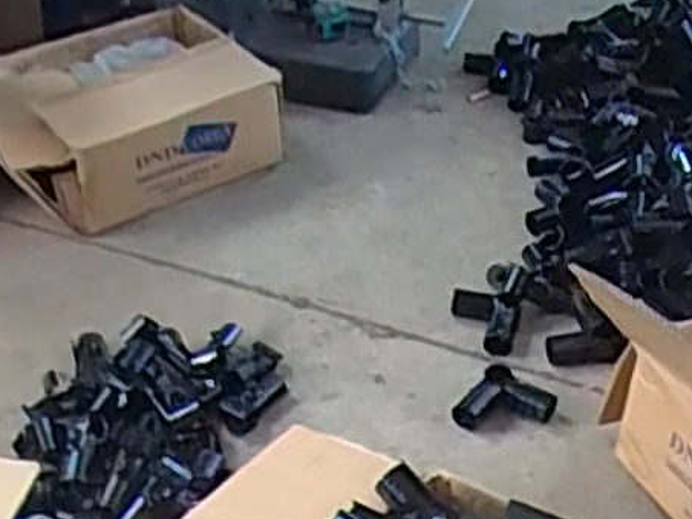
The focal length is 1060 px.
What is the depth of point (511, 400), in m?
1.104
